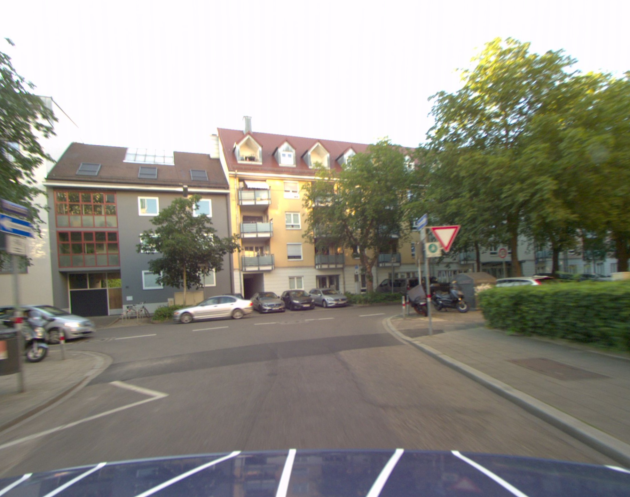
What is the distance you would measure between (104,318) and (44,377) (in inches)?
710

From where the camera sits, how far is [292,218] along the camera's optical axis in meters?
29.5

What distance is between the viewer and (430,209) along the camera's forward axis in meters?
17.2

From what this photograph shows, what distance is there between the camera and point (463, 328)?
33.8 ft

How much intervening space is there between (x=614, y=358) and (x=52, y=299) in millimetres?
28757

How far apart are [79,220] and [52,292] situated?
5646mm

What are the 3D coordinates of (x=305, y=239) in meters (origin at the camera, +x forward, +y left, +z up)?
(29.58, 0.97, 0.77)

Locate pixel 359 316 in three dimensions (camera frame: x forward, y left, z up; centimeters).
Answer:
(1600, -222, -345)

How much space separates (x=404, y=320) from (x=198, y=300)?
1512 cm

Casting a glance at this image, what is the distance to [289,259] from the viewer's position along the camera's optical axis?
29.6 m

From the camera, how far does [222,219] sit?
26.8 metres

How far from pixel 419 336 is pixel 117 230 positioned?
77.2 ft

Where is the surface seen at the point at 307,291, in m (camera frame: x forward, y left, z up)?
(29.04, 0.76, -3.98)

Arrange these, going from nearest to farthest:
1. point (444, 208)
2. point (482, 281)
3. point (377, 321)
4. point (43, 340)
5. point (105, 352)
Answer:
1. point (43, 340)
2. point (105, 352)
3. point (377, 321)
4. point (482, 281)
5. point (444, 208)

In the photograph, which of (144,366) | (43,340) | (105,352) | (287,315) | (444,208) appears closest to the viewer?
(144,366)

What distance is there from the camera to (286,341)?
946 cm

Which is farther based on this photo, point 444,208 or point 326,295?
point 326,295

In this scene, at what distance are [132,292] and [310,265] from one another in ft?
49.5

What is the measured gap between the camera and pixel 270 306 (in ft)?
69.8

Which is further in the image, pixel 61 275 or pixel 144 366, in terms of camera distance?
pixel 61 275

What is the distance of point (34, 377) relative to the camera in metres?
6.52

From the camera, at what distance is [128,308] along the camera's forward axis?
20754 millimetres
